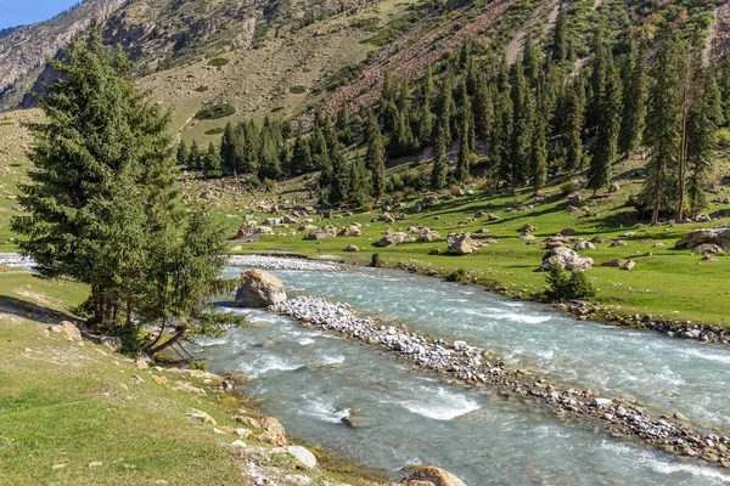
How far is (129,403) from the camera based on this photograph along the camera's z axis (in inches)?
647

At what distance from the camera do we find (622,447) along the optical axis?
60.7 feet

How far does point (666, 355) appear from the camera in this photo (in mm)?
27547

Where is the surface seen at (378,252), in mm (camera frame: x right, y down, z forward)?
(2016, 1315, 68750)

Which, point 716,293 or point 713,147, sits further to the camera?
point 713,147

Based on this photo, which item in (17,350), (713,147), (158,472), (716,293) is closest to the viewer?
(158,472)

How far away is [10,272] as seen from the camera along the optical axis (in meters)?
40.8

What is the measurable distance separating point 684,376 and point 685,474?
9.61 meters

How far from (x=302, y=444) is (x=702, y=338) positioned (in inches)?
1025

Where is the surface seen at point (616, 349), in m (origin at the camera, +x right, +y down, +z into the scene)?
(15.14, 6.41, 28.75)

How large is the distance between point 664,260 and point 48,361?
5057cm

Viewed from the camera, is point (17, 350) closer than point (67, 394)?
No

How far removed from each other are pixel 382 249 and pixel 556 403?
49521 mm

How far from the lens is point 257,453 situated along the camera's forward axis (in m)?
13.9

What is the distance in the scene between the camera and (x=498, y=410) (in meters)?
21.9

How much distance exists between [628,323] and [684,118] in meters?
42.5

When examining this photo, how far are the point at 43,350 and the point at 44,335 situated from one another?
101 inches

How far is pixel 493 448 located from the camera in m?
18.7

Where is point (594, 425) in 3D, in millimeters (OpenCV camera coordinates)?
(9725, 7764, 20234)

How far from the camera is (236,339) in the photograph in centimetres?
3378

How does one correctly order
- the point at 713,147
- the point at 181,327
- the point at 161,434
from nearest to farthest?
1. the point at 161,434
2. the point at 181,327
3. the point at 713,147

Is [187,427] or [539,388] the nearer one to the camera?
[187,427]

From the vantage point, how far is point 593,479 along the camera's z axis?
16594mm
